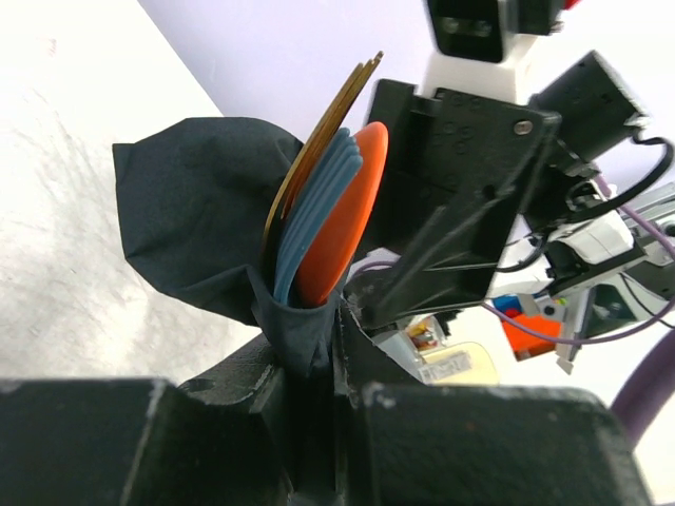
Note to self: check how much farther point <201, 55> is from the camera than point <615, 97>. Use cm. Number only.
40.8

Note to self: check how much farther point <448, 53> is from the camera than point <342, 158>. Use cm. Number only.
13.9

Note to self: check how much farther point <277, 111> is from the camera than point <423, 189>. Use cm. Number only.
45.5

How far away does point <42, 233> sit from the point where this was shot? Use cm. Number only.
28.4

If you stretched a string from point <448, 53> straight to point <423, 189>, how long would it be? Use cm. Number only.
7.4

